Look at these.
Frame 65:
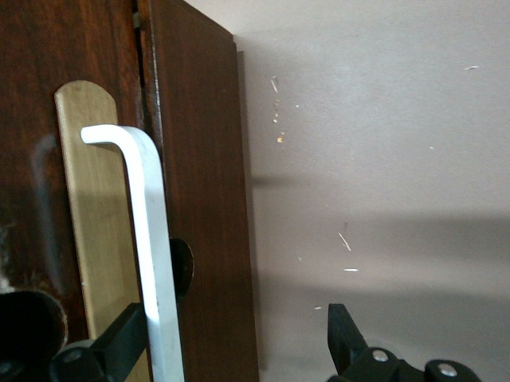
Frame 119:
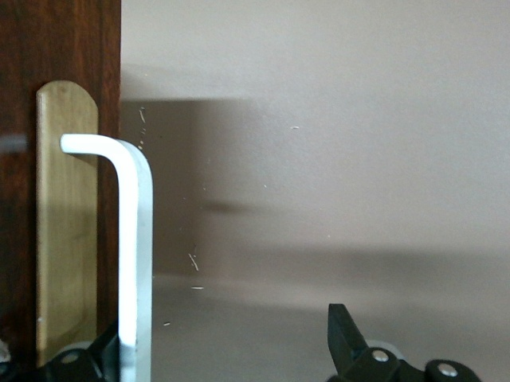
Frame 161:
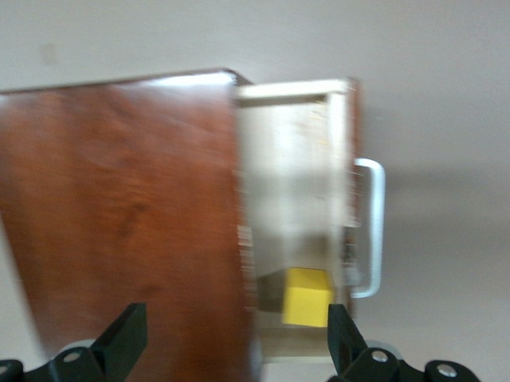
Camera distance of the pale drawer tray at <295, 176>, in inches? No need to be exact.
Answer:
13 in.
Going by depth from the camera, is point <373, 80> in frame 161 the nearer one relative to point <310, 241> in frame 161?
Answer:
No.
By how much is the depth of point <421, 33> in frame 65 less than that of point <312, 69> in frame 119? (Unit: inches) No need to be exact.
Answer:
2 in.
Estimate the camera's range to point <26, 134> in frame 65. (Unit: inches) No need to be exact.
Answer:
5 in.
